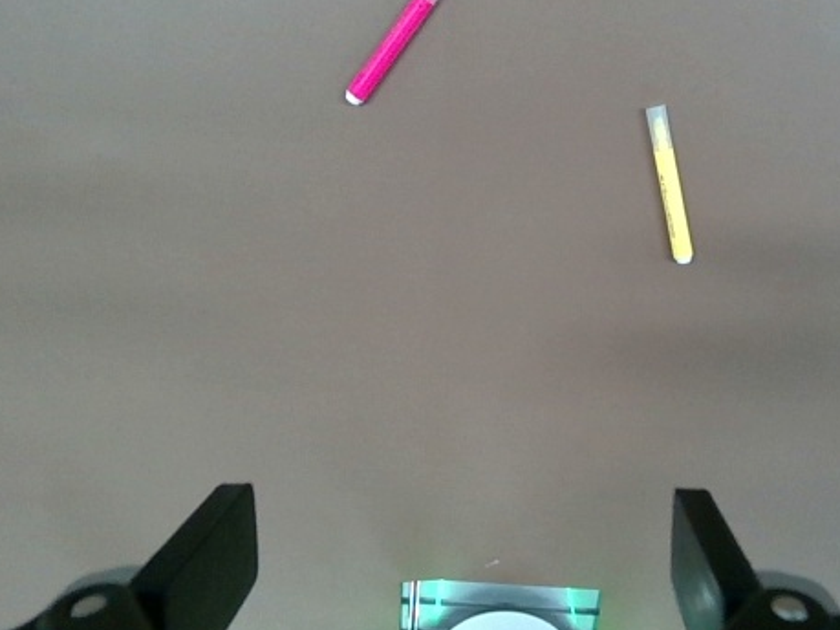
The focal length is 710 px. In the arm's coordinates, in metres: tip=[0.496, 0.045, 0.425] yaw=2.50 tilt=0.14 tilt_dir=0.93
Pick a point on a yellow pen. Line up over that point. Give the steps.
Yellow pen: at (668, 187)
Going straight down, the gripper lands at: (500, 187)
Gap right in the image: about 0.137 m
Gap up in the image: about 0.000 m
Image right, in the arm's axes = (cos(yaw), sin(yaw)) = (cos(2.50), sin(2.50)) = (-0.801, 0.598)
Image up, in the arm's axes = (-sin(yaw), cos(yaw)) = (-0.598, -0.801)
Move = gap right * image right + gap up * image up = 0.137 * (-0.801, 0.598) + 0.000 * (-0.598, -0.801) = (-0.110, 0.082) m
Goal = tip + move = (0.496, 0.045) + (-0.110, 0.082) = (0.386, 0.127) m
Length of the move = sqrt((-0.110)^2 + 0.082^2) = 0.137 m
Lined up before the move (within 0.02 m)? 0.137 >= 0.02, so no
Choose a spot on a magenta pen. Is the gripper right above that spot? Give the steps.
Magenta pen: at (401, 30)
Going straight down, the gripper lands at: (500, 187)
Gap right in the image: about -0.074 m
Gap up in the image: about 0.124 m
Image right, in the arm's axes = (cos(yaw), sin(yaw)) = (cos(2.50), sin(2.50)) = (-0.801, 0.598)
Image up, in the arm's axes = (-sin(yaw), cos(yaw)) = (-0.598, -0.801)
Move = gap right * image right + gap up * image up = -0.074 * (-0.801, 0.598) + 0.124 * (-0.598, -0.801) = (-0.015, -0.144) m
Goal = tip + move = (0.496, 0.045) + (-0.015, -0.144) = (0.481, -0.099) m
Length of the move = sqrt((-0.015)^2 + (-0.144)^2) = 0.145 m
Lined up (within 0.02 m)? 0.145 >= 0.02, so no
